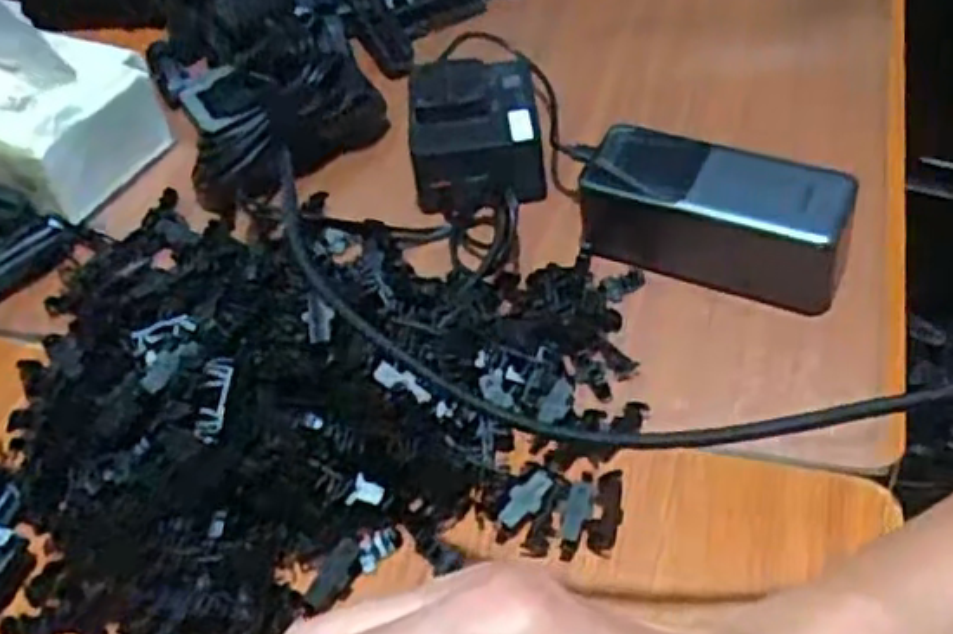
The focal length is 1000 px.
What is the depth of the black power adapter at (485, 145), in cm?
55.4
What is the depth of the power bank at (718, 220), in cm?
49.4
